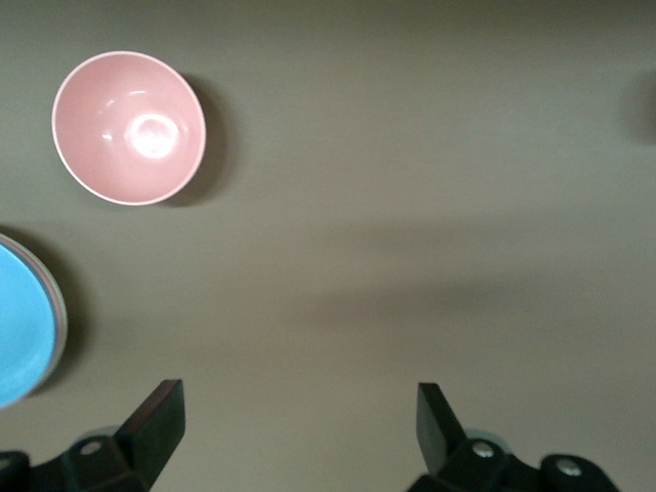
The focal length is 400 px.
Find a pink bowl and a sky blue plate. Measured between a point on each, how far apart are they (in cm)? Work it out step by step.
Pink bowl: at (128, 122), depth: about 39.2 cm
Sky blue plate: at (28, 317), depth: about 41.6 cm
Offset across the image: about 23.2 cm
Depth offset = 41.6 - 39.2 = 2.4 cm
Total distance = sqrt(offset across the image^2 + depth offset^2) = sqrt(23.2^2 + 2.4^2) = 23.3 cm
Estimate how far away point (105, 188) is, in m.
0.38
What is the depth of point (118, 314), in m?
0.44
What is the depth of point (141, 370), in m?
0.45
